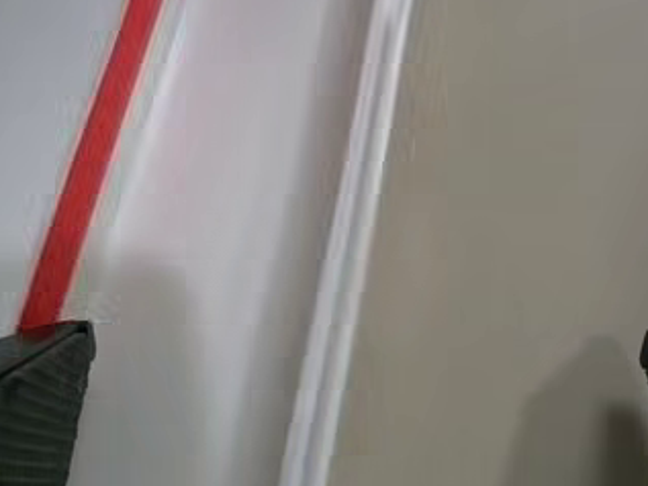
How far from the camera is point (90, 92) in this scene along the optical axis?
0.407 ft

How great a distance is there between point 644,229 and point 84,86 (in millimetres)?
86

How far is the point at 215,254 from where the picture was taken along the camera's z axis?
0.12 m

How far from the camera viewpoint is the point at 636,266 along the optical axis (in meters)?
0.11

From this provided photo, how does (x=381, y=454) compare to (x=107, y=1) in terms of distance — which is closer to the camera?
(x=381, y=454)

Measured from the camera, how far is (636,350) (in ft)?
0.35

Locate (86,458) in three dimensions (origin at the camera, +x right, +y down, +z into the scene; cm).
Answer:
(-3.0, 2.8, 10.2)

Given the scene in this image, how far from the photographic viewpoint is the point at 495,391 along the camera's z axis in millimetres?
106

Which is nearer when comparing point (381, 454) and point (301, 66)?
point (381, 454)

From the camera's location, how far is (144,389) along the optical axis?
10.7cm

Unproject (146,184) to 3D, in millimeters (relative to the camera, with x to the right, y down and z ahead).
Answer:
(-27, -9, 121)

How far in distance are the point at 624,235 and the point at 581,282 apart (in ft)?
0.03

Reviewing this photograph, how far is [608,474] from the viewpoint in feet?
0.33

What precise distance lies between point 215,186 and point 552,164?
50mm

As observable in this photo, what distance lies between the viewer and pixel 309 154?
0.12 meters

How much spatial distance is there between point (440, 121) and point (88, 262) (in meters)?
0.06

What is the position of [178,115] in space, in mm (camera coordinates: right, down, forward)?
(-23, -20, 127)

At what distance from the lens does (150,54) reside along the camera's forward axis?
0.13 m

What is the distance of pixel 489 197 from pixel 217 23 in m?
0.05
